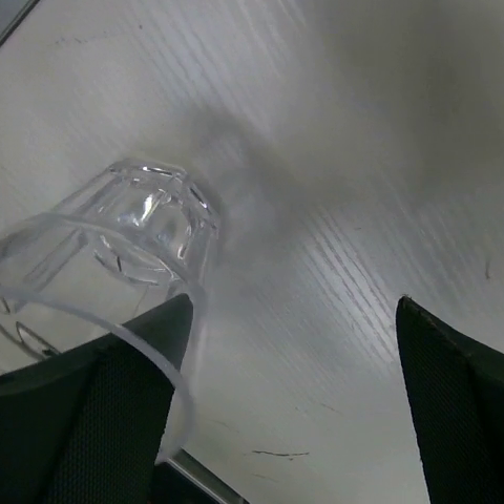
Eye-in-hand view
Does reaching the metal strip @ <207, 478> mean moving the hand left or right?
Left.

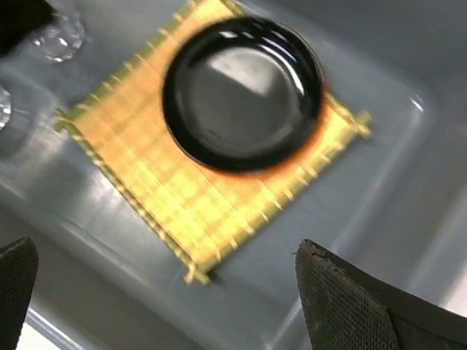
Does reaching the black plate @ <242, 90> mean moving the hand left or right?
Right.

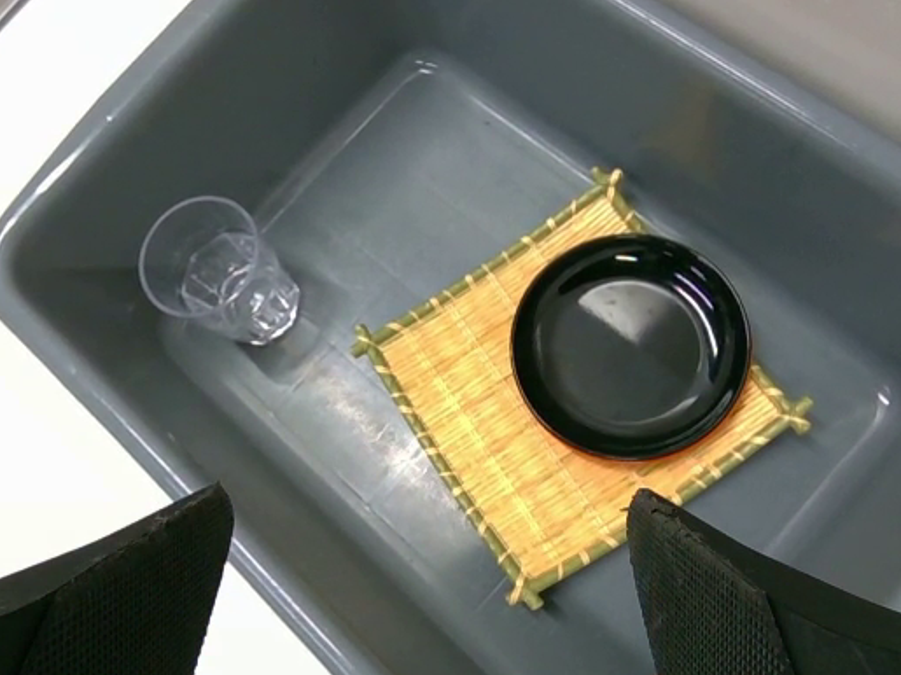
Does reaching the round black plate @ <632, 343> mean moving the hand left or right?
Right.

